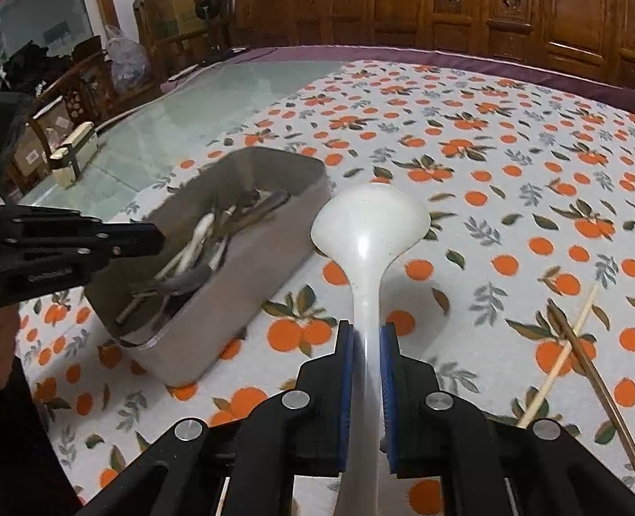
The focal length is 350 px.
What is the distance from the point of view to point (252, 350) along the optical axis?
0.756ft

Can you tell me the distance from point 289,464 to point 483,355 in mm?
167

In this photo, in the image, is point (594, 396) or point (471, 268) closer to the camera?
point (594, 396)

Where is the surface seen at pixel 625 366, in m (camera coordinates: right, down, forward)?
(0.197, 0.075, 0.151)

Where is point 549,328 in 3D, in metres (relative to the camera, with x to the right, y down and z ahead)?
(0.152, 0.049, 0.189)

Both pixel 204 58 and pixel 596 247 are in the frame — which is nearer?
pixel 596 247

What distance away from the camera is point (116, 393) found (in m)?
0.22

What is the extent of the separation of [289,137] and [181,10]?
5.774 feet

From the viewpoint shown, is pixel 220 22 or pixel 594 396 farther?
pixel 220 22

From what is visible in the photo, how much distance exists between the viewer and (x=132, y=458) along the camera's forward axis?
18.4 cm

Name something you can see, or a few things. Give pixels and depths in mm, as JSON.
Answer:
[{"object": "white ladle", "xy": [369, 229], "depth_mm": 147}, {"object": "tray", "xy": [234, 296], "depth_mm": 227}, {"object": "brown chopstick", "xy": [599, 386], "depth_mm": 149}, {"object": "orange-print tablecloth", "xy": [537, 150], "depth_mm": 329}, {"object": "pale chopstick", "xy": [565, 352], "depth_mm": 171}]

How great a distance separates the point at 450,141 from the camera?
36.9cm

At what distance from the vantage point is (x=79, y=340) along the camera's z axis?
266 millimetres

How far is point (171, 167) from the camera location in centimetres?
47.7

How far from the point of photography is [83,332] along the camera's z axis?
27.2 cm

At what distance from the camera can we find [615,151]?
307mm

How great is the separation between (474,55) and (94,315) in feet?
4.27

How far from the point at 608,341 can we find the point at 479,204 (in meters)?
0.17
